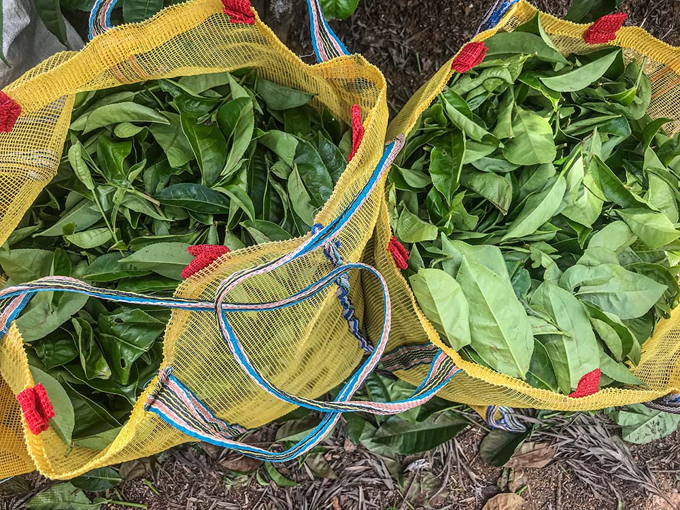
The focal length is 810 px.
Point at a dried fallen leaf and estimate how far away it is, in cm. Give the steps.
Pixel: (532, 455)
Edge pixels: (503, 464), (554, 450)
Apparent size = √((554 − 503)² + (464 − 450)²) = 53 px
True size ≈ 6.9 cm
Distance from the camera = focal length × true size ÷ apparent size = 810 × 6.9 ÷ 53 = 105.5 cm
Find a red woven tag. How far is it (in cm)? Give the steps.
Pixel: (355, 130)
Edge pixels: (351, 160), (358, 105)
Apparent size = √((358 − 351)² + (160 − 105)²) = 55 px
True size ≈ 5.0 cm
Distance from the camera = focal length × true size ÷ apparent size = 810 × 5.0 ÷ 55 = 73.6 cm
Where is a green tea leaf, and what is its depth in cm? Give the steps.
Pixel: (496, 319)
Edge pixels: (466, 258), (521, 378)
Apparent size = √((521 − 466)² + (378 − 258)²) = 132 px
True size ≈ 12.3 cm
Distance from the camera = focal length × true size ÷ apparent size = 810 × 12.3 ÷ 132 = 75.5 cm
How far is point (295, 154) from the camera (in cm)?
76.9
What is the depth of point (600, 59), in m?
0.821
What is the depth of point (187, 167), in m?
0.771
